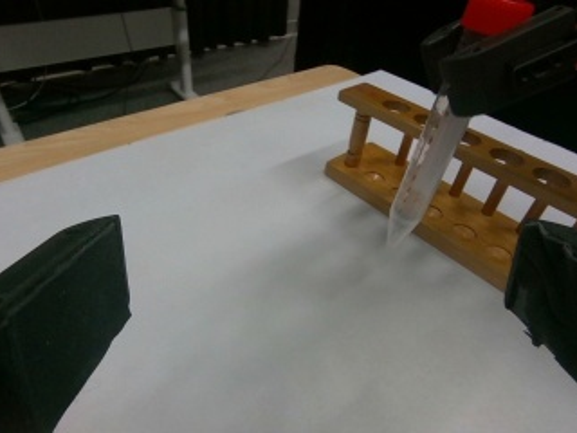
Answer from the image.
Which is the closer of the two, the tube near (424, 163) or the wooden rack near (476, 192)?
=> tube
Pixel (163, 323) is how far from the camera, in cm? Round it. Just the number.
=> 24
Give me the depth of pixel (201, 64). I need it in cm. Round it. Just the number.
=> 217
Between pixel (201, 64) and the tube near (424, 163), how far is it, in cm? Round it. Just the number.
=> 223
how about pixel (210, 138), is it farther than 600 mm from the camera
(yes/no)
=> No.
